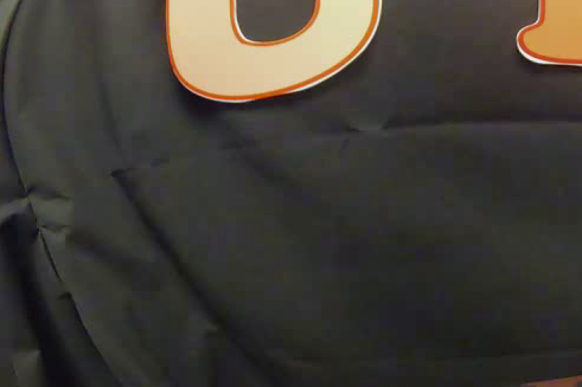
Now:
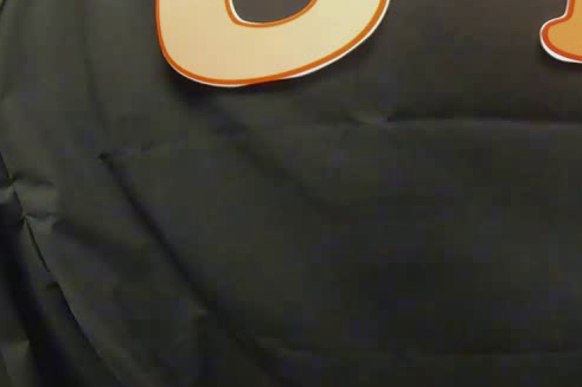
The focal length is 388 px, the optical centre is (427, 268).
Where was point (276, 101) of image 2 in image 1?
[281, 114]
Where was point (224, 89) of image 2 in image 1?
[232, 104]
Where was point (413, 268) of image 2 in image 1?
[415, 270]
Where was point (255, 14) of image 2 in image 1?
[259, 34]
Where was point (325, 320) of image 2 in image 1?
[332, 327]
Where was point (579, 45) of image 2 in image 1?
[552, 48]
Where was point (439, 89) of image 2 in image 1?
[429, 98]
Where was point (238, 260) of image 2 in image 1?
[247, 271]
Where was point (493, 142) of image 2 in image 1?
[483, 144]
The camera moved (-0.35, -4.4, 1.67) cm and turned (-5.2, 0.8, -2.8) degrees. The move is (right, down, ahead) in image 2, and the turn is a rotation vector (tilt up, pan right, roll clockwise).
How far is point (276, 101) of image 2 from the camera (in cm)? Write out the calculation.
Same point in image 1: (281, 114)
Lens distortion: too large to triangulate
Depth ≈ 36.6 cm
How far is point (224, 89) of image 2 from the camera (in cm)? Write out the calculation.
Same point in image 1: (232, 104)
Lens distortion: too large to triangulate
Depth ≈ 35.4 cm
